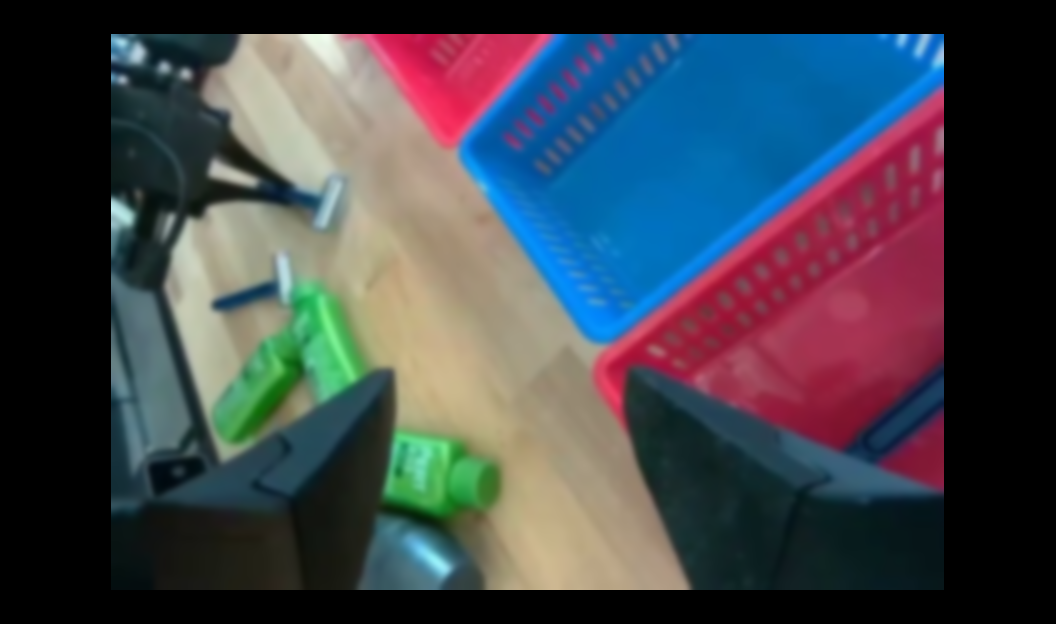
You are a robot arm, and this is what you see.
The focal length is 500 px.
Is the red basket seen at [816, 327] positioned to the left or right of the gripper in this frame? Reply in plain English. Going by the photo, right.
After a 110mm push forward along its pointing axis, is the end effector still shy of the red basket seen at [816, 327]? no
